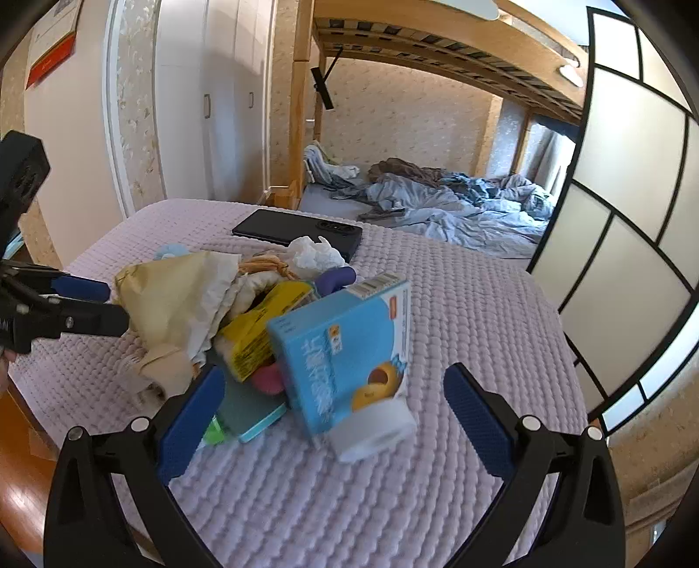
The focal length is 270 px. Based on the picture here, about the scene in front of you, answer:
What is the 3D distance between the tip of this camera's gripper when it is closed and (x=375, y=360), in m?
0.035

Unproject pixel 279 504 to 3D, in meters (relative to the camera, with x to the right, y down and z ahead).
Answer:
(-0.036, 0.129, 0.128)

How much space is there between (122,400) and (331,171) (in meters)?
1.902

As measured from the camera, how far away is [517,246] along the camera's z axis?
1209 millimetres

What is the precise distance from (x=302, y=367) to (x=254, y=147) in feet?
7.528

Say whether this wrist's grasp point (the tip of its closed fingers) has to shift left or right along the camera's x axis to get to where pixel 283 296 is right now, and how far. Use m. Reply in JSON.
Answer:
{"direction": "left", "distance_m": 0.035}

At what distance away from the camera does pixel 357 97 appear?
202.4 cm

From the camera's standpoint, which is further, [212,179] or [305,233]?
[212,179]

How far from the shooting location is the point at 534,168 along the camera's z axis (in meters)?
2.104

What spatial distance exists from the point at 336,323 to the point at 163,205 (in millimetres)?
489

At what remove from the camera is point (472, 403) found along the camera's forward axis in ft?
0.271

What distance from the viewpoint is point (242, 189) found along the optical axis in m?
1.828

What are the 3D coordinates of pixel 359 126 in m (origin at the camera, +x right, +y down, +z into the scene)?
(0.216, -1.621, 2.226)

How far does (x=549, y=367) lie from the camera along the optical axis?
215 mm

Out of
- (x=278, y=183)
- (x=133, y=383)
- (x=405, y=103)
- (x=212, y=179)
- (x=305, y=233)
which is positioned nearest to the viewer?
(x=133, y=383)

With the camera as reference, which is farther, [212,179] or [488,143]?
[488,143]

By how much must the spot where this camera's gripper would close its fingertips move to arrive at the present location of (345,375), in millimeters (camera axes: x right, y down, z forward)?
(4, 7, 15)

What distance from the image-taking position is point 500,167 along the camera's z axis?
7.333 ft

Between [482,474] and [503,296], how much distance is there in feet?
0.742

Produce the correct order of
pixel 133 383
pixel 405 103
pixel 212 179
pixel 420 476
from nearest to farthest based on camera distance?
1. pixel 133 383
2. pixel 420 476
3. pixel 212 179
4. pixel 405 103

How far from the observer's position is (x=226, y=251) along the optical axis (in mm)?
311

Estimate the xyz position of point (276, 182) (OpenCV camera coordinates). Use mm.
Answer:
(-631, -1180, 2613)

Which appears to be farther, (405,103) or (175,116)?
(405,103)

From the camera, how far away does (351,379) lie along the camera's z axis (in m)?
0.148

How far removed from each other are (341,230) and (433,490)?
30.4 centimetres

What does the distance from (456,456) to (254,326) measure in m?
0.167

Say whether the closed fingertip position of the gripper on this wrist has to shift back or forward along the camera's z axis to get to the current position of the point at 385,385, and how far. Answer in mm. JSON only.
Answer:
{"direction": "forward", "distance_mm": 36}
